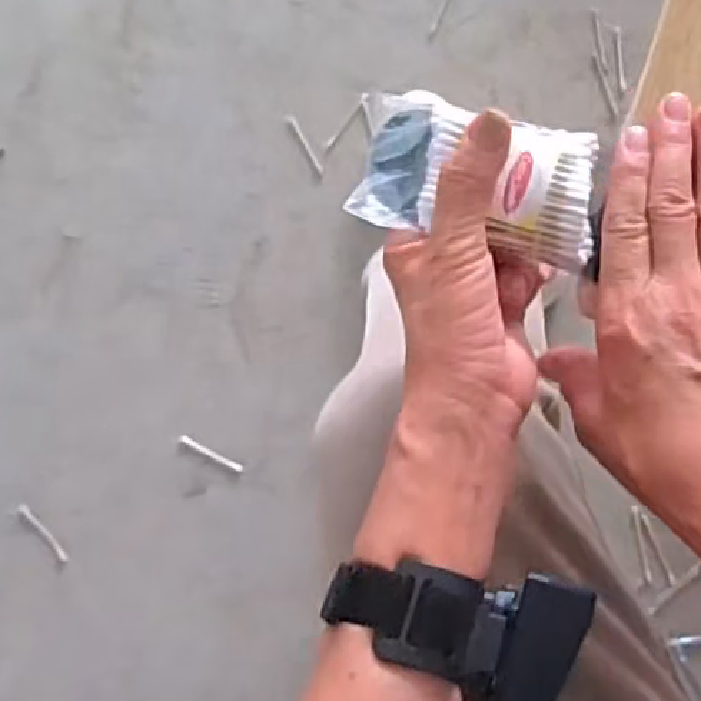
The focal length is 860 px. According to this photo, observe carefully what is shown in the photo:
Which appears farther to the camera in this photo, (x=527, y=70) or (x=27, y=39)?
(x=27, y=39)

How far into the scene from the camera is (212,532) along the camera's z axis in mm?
938

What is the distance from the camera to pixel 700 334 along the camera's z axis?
1.085 ft

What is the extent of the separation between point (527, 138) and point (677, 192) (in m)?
0.07

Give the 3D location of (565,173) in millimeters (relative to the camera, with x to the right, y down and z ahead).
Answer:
(95, -78, 365)

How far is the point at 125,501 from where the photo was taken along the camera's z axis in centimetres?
95.8

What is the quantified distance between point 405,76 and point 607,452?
0.68 metres

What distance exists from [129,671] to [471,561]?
69.3cm

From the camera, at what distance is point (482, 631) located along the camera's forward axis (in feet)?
1.12

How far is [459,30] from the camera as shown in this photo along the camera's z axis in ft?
3.02

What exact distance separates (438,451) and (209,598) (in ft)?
2.12

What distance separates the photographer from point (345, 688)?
0.32 meters

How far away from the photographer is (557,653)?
34.6 cm

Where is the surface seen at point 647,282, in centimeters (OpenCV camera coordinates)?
(12.5, -2.8, 34.4)

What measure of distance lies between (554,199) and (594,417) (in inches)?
3.78

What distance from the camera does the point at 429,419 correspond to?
347 millimetres

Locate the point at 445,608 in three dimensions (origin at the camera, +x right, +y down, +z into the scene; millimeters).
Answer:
(37, 95, 328)

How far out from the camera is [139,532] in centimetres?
95.1

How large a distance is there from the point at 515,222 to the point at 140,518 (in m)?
0.69
